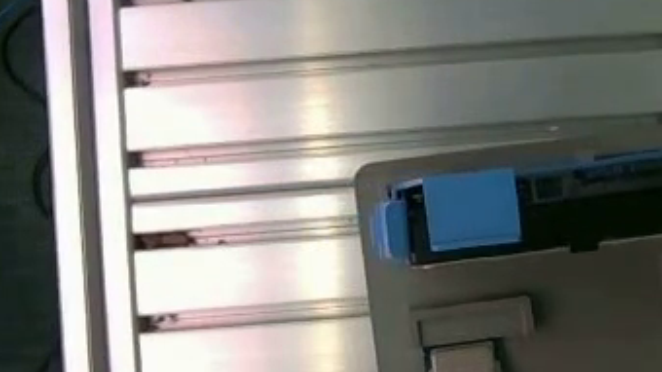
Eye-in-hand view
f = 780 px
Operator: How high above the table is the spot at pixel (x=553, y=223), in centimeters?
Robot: 15.7 centimetres
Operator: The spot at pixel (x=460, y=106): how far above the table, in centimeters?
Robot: 0.0 centimetres
